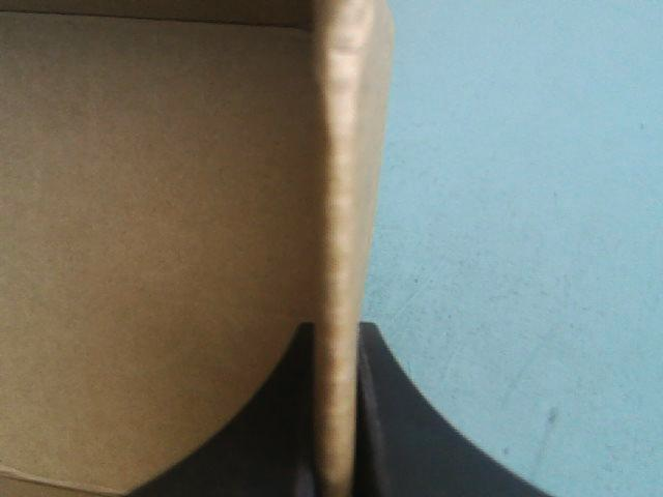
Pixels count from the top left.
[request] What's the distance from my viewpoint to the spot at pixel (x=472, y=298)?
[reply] 339 millimetres
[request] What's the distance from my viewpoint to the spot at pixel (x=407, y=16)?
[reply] 373 millimetres
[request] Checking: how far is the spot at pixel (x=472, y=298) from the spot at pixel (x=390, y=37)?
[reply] 191 millimetres
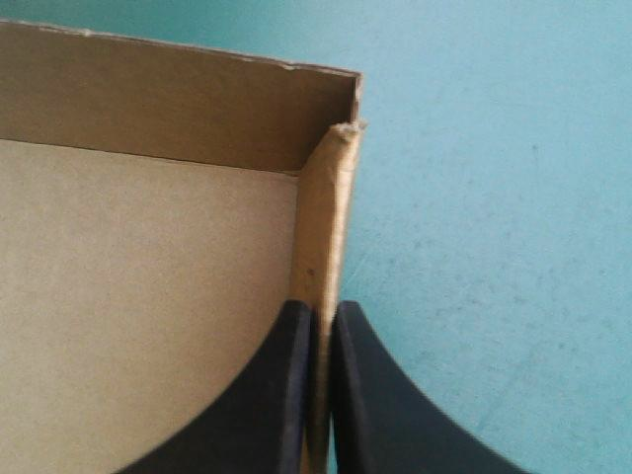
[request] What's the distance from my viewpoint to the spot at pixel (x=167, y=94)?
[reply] 129 millimetres
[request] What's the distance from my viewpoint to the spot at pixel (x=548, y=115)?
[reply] 197 millimetres
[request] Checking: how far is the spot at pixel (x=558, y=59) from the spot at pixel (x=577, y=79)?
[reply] 11 millimetres
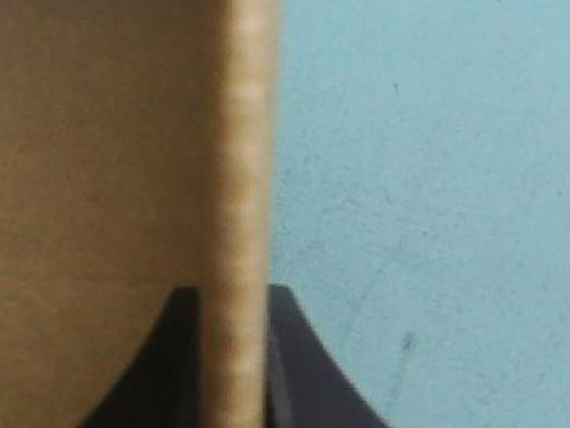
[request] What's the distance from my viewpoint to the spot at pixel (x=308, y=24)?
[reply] 471 millimetres
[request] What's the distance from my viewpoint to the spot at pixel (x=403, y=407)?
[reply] 421 millimetres
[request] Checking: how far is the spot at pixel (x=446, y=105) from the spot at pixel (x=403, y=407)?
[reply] 169 millimetres
